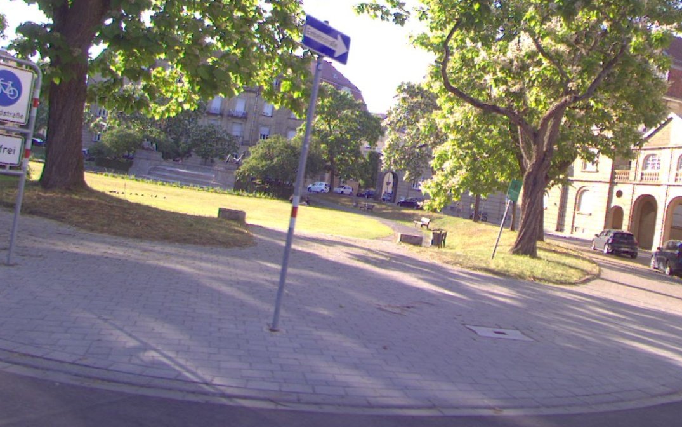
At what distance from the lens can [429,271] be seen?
11.9m

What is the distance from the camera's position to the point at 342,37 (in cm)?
619

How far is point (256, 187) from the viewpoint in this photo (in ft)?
205

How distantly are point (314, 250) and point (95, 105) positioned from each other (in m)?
9.21

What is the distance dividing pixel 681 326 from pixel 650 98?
19191 mm

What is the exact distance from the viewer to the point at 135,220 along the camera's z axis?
12418 mm

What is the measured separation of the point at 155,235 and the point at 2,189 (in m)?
5.15

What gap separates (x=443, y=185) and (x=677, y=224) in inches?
1707

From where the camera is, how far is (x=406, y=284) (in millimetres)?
9947

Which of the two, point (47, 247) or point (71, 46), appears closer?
point (47, 247)

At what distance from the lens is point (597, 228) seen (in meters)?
58.1

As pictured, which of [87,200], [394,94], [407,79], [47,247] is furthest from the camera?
[394,94]

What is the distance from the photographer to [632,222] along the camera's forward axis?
177 ft

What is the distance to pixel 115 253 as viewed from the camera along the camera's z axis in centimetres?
922

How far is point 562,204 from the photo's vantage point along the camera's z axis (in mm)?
63240

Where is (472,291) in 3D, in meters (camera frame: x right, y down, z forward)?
(2.17, 1.23, 10.20)

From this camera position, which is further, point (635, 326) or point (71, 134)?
point (71, 134)

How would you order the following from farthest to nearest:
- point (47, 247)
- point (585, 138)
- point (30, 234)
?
point (585, 138) → point (30, 234) → point (47, 247)

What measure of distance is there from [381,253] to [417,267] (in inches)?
58.6

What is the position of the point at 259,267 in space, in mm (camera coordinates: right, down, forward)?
(-1192, 763, 9669)

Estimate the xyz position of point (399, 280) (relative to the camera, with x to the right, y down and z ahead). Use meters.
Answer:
(0.98, 1.05, 10.29)

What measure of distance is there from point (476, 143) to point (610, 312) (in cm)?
1500

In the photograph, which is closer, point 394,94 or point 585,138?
point 585,138
